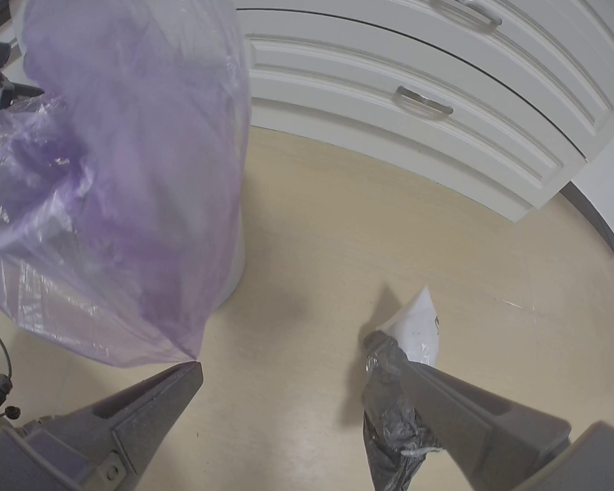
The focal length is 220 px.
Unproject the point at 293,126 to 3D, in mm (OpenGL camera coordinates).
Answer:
(-28, 271, -458)

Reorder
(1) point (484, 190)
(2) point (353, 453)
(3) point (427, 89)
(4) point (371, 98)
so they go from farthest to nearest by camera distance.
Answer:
1. (1) point (484, 190)
2. (4) point (371, 98)
3. (3) point (427, 89)
4. (2) point (353, 453)

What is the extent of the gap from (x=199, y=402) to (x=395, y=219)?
41.5 centimetres

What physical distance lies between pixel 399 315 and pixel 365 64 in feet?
1.306

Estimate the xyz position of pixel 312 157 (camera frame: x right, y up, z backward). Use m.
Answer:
(0.012, 0.187, -0.443)

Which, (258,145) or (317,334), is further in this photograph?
(258,145)

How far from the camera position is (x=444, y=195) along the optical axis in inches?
17.61

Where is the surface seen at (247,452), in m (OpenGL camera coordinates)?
(-0.066, -0.234, -0.177)

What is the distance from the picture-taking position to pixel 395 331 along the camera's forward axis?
8.78 inches

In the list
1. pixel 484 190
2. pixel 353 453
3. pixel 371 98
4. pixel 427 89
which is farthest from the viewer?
pixel 484 190

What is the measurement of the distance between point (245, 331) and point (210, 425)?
0.123m

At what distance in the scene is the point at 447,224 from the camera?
0.403 metres

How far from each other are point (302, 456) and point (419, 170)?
56.2 centimetres

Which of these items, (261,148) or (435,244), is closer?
(435,244)

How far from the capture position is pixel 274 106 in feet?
1.392

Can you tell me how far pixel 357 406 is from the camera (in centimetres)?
22.2

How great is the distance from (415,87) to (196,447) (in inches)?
24.13

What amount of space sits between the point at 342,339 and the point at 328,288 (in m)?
0.073

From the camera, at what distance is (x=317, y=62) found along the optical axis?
0.323 m

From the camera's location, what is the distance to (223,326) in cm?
25.2

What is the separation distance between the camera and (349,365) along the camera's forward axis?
24.9 cm

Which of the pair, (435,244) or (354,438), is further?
(435,244)

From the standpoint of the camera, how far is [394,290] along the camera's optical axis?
31.2 cm
